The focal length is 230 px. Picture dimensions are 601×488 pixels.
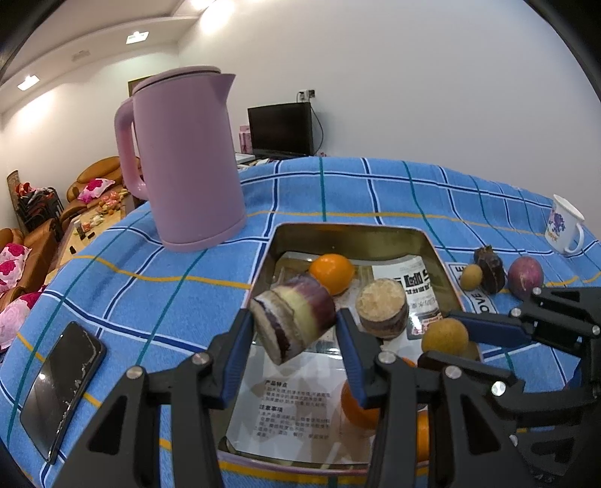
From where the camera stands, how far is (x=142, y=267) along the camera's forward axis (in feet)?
0.817

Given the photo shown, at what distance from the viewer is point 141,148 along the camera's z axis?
20.8 cm

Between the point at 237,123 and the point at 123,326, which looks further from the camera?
the point at 237,123

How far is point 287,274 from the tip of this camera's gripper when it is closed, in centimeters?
9.8

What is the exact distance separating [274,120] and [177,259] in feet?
6.126

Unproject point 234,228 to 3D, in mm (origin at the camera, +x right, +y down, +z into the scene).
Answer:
(-81, -38, 300)

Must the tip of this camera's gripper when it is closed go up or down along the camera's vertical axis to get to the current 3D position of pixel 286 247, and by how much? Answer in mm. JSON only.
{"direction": "up", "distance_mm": 44}

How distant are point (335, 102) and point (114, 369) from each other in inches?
71.79

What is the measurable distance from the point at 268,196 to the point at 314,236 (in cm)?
17.1

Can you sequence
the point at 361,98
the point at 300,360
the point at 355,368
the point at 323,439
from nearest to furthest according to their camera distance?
the point at 355,368, the point at 323,439, the point at 300,360, the point at 361,98

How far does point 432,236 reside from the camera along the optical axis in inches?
10.78

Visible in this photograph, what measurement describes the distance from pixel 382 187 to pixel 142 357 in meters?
0.388

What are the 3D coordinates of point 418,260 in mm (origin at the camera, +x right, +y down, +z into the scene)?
(127, 4, 210)

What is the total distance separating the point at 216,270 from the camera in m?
0.239

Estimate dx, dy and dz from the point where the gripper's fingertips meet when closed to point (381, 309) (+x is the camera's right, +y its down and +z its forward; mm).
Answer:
(58, 0, 11)

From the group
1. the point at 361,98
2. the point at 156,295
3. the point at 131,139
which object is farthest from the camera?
the point at 361,98

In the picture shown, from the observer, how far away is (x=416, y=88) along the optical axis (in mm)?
953

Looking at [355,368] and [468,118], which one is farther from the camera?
[468,118]

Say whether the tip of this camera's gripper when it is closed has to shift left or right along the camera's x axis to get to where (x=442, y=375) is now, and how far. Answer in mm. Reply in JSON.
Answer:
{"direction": "right", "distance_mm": 54}

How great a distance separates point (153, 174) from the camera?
8.82 inches

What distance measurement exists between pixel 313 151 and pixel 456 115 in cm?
110.7

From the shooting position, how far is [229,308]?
194 millimetres

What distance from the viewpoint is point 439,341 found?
95mm

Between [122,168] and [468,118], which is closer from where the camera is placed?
[122,168]

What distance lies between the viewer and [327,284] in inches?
7.40

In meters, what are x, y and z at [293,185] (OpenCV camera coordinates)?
(-0.001, -0.116, 0.360)

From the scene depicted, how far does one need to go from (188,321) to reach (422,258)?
22.9 centimetres
